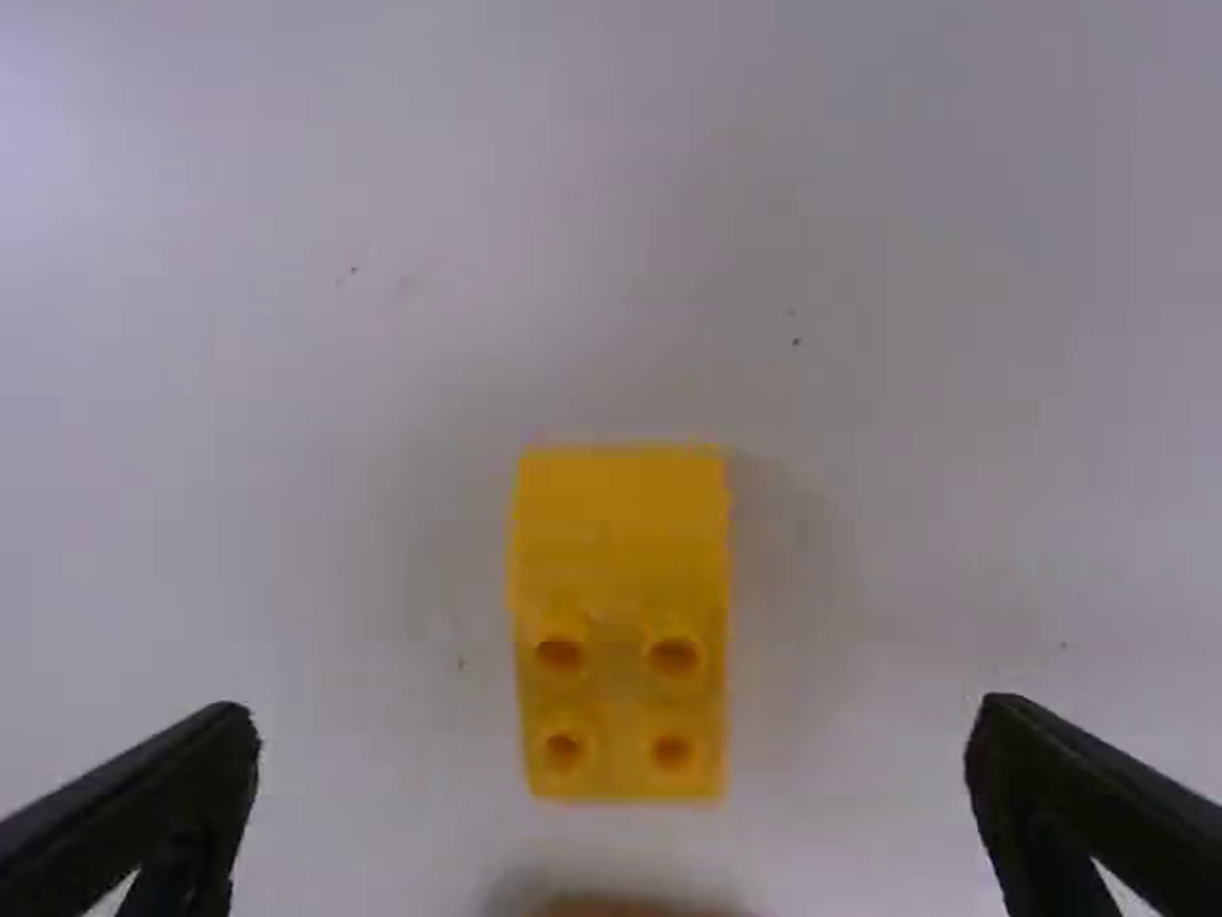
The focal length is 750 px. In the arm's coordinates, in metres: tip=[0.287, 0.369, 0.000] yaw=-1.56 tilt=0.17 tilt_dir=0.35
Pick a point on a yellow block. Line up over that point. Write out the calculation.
Yellow block: pixel (621, 619)
Where the gripper would land: (622, 707)
Offset right in the image ≈ 0.000 m
Offset up in the image ≈ 0.014 m
Image right, in the arm's axes = (cos(yaw), sin(yaw)) = (cos(-1.56), sin(-1.56)) = (0.011, -1.000)
Image up, in the arm's axes = (-sin(yaw), cos(yaw)) = (1.000, 0.011)
Move = offset right × image right + offset up × image up = 0.000 × (0.011, -1.000) + 0.014 × (1.000, 0.011) = (0.014, 0.000) m
Goal = tip + move = (0.287, 0.369) + (0.014, 0.000) = (0.301, 0.369) m
Length of the move = √(0.014² + 0.000²) = 0.014 m
Lined up before moving (within 0.02 m)? 0.014 < 0.02, so yes
